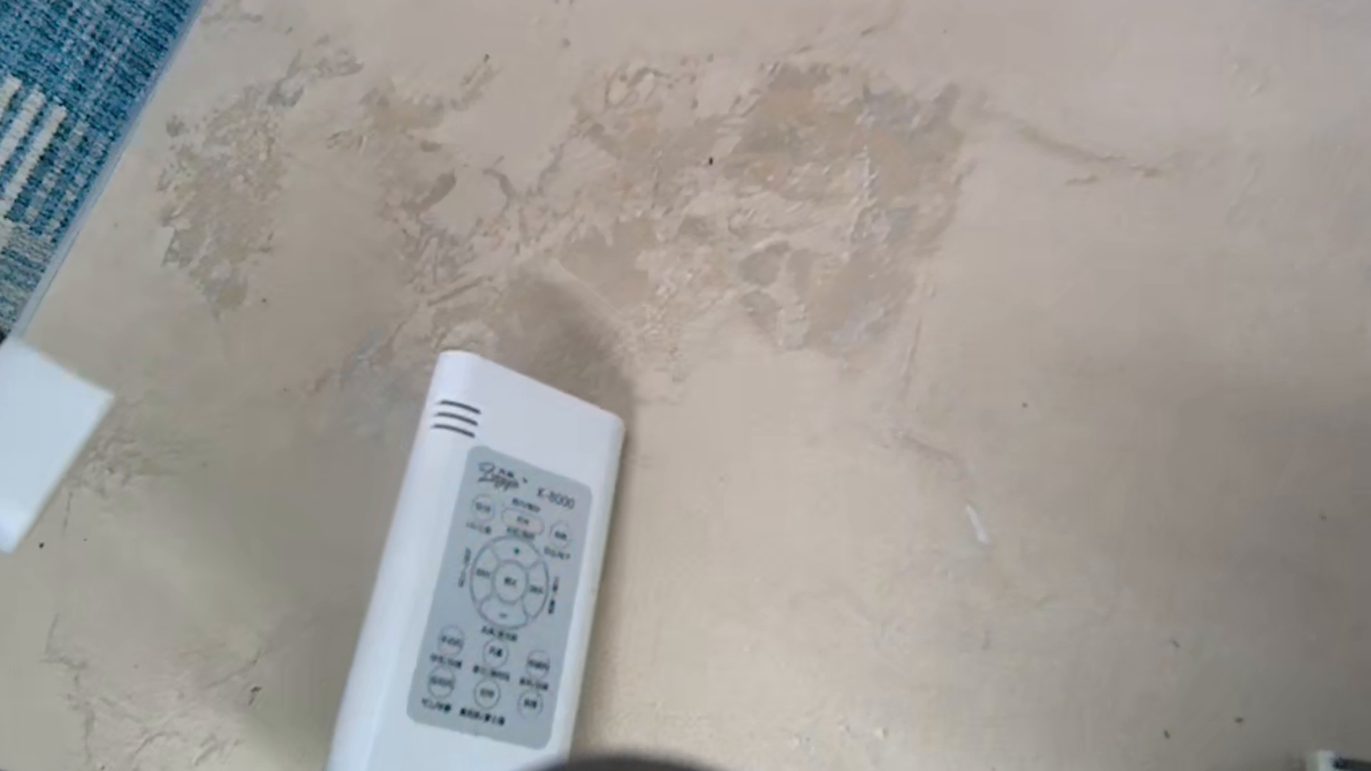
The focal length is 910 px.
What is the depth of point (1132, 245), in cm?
21.1
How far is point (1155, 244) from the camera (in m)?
0.208
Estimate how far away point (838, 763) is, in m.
0.200
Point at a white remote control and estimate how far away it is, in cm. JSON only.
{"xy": [463, 688], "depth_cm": 20.8}
